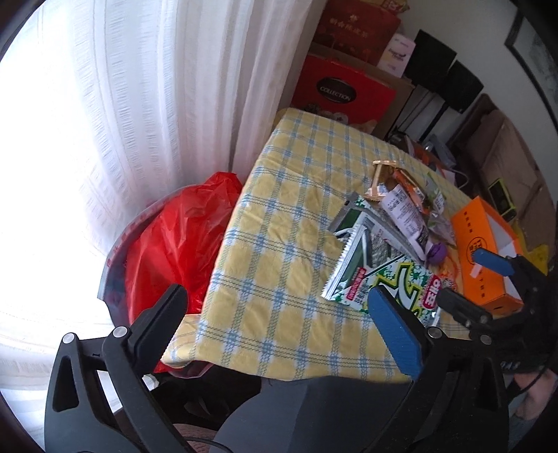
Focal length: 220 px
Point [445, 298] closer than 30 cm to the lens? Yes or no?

yes

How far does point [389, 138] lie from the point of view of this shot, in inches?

About 33.7 in from the camera.

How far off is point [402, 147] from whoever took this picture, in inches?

Roughly 26.3 in from the viewpoint.

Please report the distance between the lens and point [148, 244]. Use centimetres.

That's 28.3 cm.

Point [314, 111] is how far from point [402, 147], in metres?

The distance is about 0.373 m.

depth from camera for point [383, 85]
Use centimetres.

Approximately 45.2 cm.

